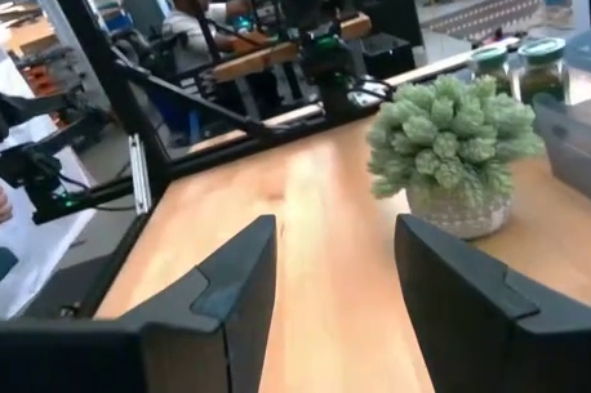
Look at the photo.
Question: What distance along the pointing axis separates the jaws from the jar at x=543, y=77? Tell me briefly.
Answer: Looking down the gripper's axis, the fingertips are behind the jar at x=543, y=77 by 36.0 centimeters.

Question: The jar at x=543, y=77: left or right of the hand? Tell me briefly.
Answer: Relative to the end effector, the jar at x=543, y=77 falls on the right.

